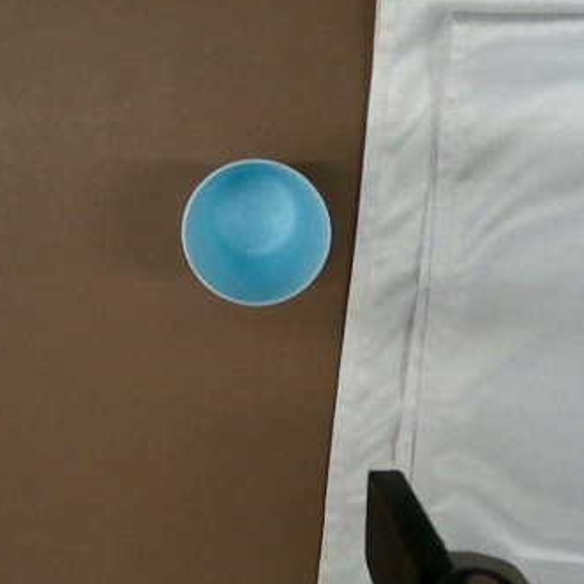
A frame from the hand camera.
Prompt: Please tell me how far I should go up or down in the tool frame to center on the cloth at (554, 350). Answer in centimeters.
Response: 3.1 centimeters down

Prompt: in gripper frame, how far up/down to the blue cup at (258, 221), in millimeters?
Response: 52 millimeters up

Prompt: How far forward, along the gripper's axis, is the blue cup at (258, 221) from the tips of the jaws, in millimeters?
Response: 274 millimeters

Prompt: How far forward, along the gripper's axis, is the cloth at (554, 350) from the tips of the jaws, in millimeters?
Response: 270 millimeters

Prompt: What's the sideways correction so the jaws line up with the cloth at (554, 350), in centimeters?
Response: 23.0 centimeters to the right

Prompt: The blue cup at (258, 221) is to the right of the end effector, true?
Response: Yep

